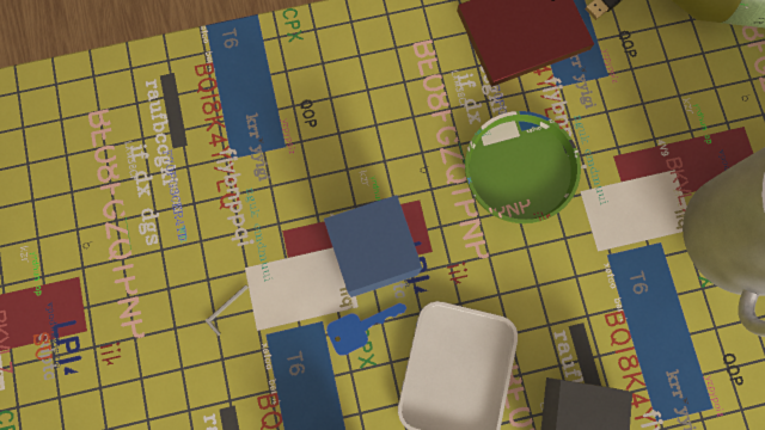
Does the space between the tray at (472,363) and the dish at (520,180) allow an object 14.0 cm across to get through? no
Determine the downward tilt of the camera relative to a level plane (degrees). 79
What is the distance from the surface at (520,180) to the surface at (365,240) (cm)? 13.0
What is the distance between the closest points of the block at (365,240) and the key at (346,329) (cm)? 1.1
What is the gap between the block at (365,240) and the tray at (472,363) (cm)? 2.2
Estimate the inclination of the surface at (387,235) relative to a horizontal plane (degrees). 0
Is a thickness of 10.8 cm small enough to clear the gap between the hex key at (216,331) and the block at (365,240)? no
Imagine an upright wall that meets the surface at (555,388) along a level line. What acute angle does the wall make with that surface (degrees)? 1
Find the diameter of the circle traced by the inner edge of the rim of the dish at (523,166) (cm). 7.7
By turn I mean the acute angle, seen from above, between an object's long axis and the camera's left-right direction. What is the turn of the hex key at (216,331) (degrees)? 43
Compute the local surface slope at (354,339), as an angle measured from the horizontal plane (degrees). 0
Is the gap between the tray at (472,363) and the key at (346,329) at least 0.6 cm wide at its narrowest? yes
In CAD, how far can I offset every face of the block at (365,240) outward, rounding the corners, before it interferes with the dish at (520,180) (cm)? 5.4
